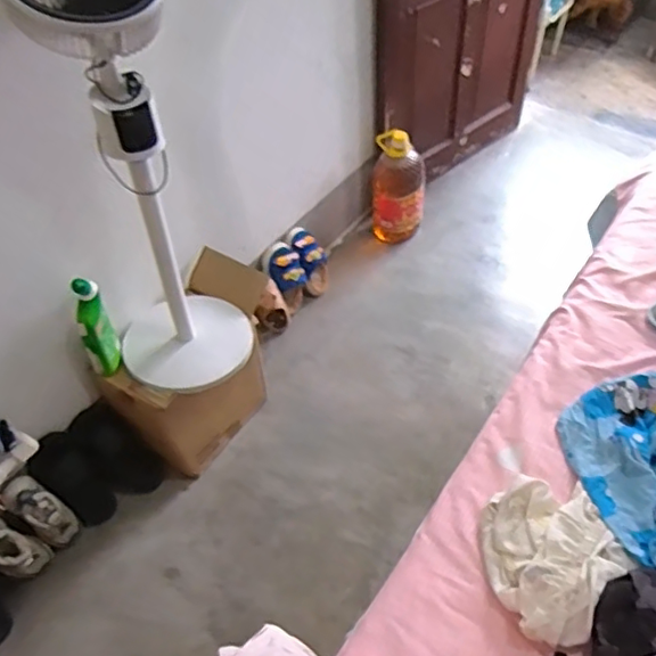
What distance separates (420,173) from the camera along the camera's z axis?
2171 mm

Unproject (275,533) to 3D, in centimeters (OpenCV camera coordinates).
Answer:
(-12.7, 50.8, 155.5)

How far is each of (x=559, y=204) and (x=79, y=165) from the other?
1986mm

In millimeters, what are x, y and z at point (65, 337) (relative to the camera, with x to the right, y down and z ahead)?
(-542, 30, 1430)

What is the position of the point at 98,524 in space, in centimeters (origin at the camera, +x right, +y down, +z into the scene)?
(-54.7, 47.9, 157.3)

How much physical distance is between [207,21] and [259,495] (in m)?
1.11

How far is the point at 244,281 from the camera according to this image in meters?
1.70

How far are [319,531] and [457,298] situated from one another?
3.048 ft

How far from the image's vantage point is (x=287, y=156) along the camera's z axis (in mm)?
1921

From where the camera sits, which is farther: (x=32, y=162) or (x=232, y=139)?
(x=232, y=139)

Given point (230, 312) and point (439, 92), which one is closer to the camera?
point (230, 312)

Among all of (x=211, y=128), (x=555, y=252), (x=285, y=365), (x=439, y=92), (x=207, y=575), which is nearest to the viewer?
(x=207, y=575)

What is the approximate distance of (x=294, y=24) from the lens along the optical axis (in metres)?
1.80

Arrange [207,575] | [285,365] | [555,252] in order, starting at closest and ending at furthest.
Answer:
[207,575] < [285,365] < [555,252]

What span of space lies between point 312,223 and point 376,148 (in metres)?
0.34

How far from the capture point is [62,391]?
1480 millimetres

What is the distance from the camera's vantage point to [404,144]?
82.95 inches

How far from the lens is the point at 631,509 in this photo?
0.90 m

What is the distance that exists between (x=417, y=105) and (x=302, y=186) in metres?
0.56

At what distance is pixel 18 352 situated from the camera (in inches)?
53.09

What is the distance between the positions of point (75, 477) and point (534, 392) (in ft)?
3.51

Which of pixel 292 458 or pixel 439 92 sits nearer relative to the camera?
pixel 292 458

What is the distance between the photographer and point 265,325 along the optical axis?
1977 mm
